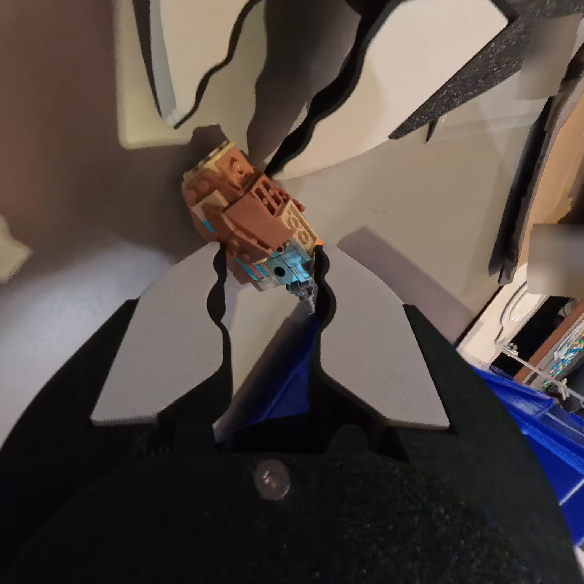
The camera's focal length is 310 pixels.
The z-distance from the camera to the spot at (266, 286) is 15.4 cm.
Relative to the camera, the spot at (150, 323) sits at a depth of 8.3 cm.
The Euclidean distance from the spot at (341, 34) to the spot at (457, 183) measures 15.6 cm.
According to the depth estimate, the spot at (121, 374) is 7.0 cm from the camera.
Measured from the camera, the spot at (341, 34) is 13.7 cm away.
